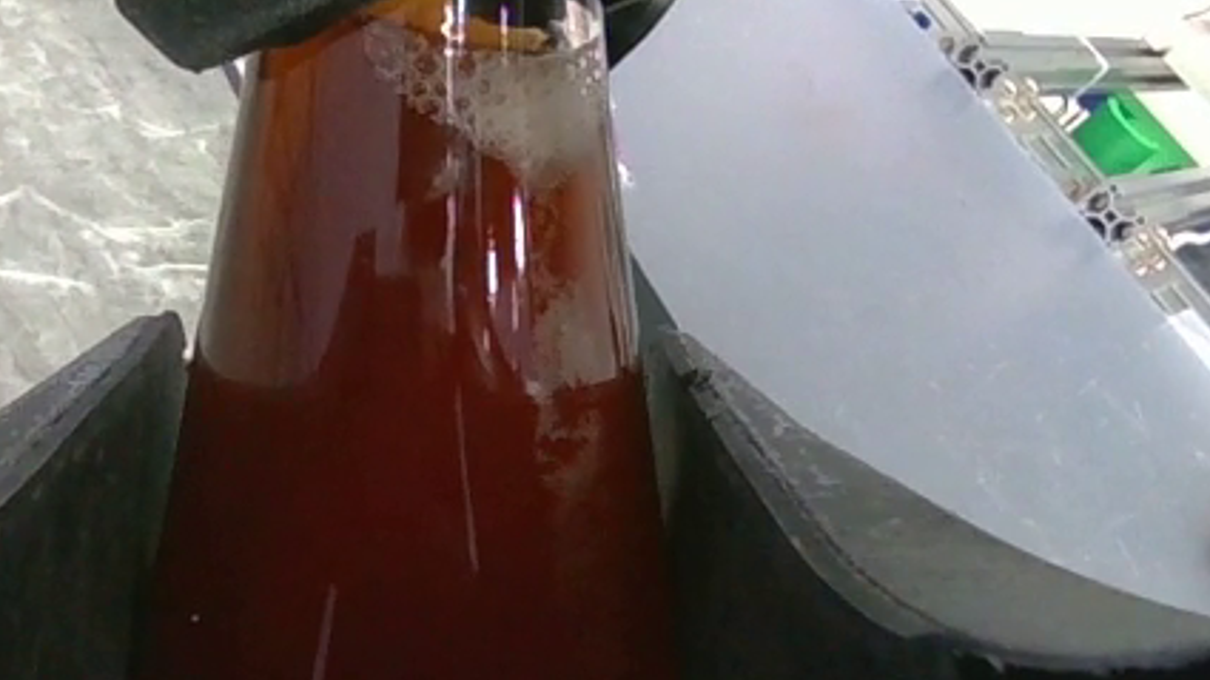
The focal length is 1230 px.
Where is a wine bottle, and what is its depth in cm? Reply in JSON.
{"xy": [402, 678], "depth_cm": 10.2}
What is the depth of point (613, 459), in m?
0.099
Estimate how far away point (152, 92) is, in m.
0.404
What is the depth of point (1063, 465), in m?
0.526
